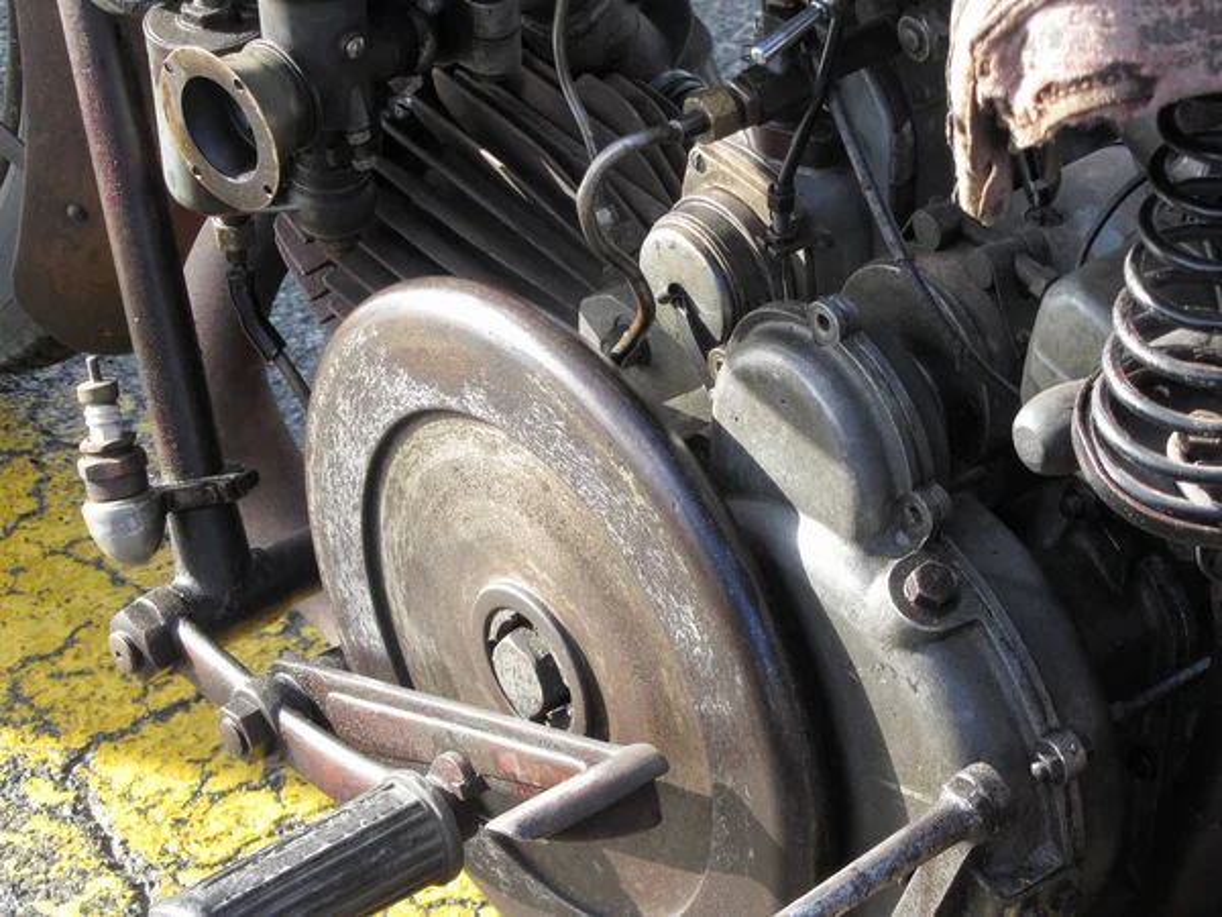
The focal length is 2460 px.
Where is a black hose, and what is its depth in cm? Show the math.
Position in the image: (907, 253)
Edge pixels: (829, 98), (1009, 400)
Span in pixels = √((1009 - 829)² + (400 - 98)²) = 352 px
True span ≈ 15.6 cm
Distance = focal length × true span / span in pixels = 2460 × 15.6 / 352 = 109.0 cm
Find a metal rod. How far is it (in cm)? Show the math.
Position in the image: (581, 795)
Edge pixels: (485, 830), (664, 757)
Span in pixels = √((664 - 485)² + (830 - 757)²) = 193 px
True span ≈ 8.4 cm
Distance = focal length × true span / span in pixels = 2460 × 8.4 / 193 = 107.1 cm
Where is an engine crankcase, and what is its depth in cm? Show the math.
Position in the image: (913, 610)
Edge pixels: (754, 316), (1072, 909)
Span in pixels = √((1072 - 754)² + (909 - 316)²) = 673 px
True span ≈ 28.8 cm
Distance = focal length × true span / span in pixels = 2460 × 28.8 / 673 = 105.3 cm
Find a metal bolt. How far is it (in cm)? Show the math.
Position in the image: (528, 675)
Edge pixels: (512, 632), (546, 716)
Span in pixels = √((546 - 512)² + (716 - 632)²) = 91 px
True span ≈ 4.3 cm
Distance = focal length × true span / span in pixels = 2460 × 4.3 / 91 = 116.2 cm
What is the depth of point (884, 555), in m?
1.057
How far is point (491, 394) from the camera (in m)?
1.125
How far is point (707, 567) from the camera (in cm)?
104.0
